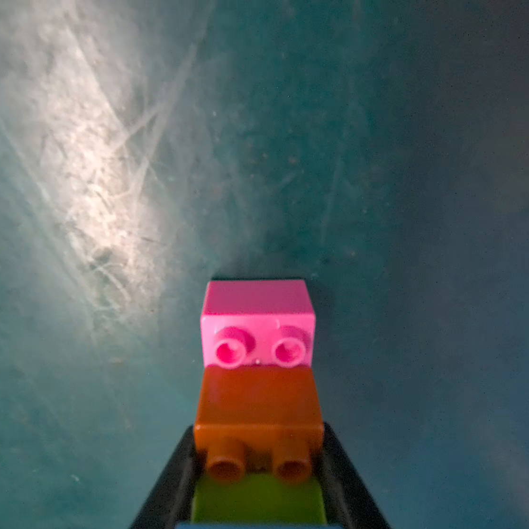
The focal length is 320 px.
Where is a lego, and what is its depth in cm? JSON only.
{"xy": [256, 314], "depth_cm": 8.7}
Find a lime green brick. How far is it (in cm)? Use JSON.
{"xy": [256, 500], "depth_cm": 7.3}
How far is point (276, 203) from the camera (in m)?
0.093
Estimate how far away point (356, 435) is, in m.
0.134
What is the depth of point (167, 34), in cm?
7.6
